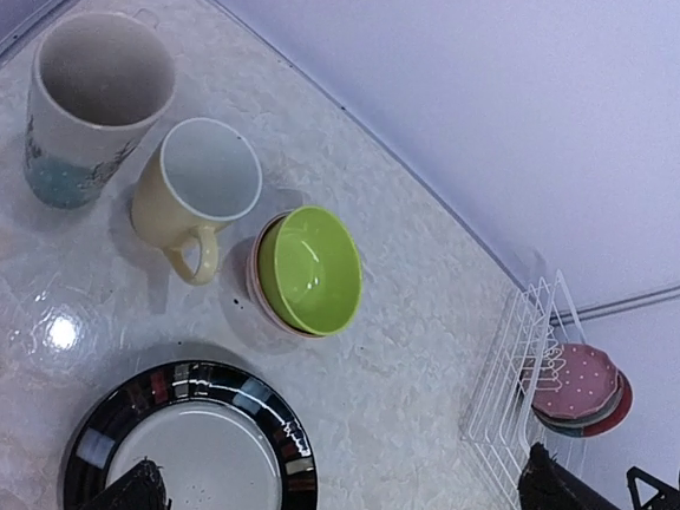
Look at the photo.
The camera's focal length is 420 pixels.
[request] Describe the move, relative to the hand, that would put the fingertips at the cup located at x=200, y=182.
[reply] 11.5 centimetres left, then 1.3 centimetres up, then 27.3 centimetres forward
